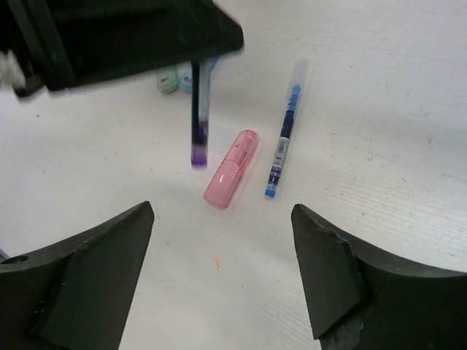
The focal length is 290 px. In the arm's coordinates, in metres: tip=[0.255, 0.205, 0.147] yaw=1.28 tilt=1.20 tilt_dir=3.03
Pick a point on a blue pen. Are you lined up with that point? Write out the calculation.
Blue pen: at (300, 68)
Where the gripper would land if lowered vertically: (284, 232)
Error right in the image ≈ 0.025 m
Error up in the image ≈ 0.163 m
Image right, in the arm's axes = (cos(yaw), sin(yaw)) = (cos(1.28), sin(1.28)) = (0.287, 0.958)
Image up, in the arm's axes = (-sin(yaw), cos(yaw)) = (-0.958, 0.287)
Move = error right * image right + error up * image up = 0.025 * (0.287, 0.958) + 0.163 * (-0.958, 0.287) = (-0.149, 0.071) m
Goal = tip + move = (0.255, 0.205) + (-0.149, 0.071) = (0.106, 0.276) m
Length of the move = sqrt((-0.149)^2 + 0.071^2) = 0.165 m
Lined up (within 0.02 m)? 0.165 >= 0.02, so no
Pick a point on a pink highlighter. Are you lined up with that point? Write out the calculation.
Pink highlighter: at (222, 186)
Where the gripper would land if lowered vertically: (284, 232)
Error right in the image ≈ -0.057 m
Error up in the image ≈ 0.045 m
Image right, in the arm's axes = (cos(yaw), sin(yaw)) = (cos(1.28), sin(1.28)) = (0.287, 0.958)
Image up, in the arm's axes = (-sin(yaw), cos(yaw)) = (-0.958, 0.287)
Move = error right * image right + error up * image up = -0.057 * (0.287, 0.958) + 0.045 * (-0.958, 0.287) = (-0.059, -0.042) m
Goal = tip + move = (0.255, 0.205) + (-0.059, -0.042) = (0.196, 0.163) m
Length of the move = sqrt((-0.059)^2 + (-0.042)^2) = 0.072 m
Lined up (within 0.02 m)? 0.072 >= 0.02, so no
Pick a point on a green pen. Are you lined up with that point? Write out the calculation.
Green pen: at (168, 76)
Where the gripper would land if lowered vertically: (284, 232)
Error right in the image ≈ -0.131 m
Error up in the image ≈ 0.188 m
Image right, in the arm's axes = (cos(yaw), sin(yaw)) = (cos(1.28), sin(1.28)) = (0.287, 0.958)
Image up, in the arm's axes = (-sin(yaw), cos(yaw)) = (-0.958, 0.287)
Move = error right * image right + error up * image up = -0.131 * (0.287, 0.958) + 0.188 * (-0.958, 0.287) = (-0.218, -0.072) m
Goal = tip + move = (0.255, 0.205) + (-0.218, -0.072) = (0.037, 0.133) m
Length of the move = sqrt((-0.218)^2 + (-0.072)^2) = 0.230 m
Lined up (within 0.02 m)? 0.230 >= 0.02, so no
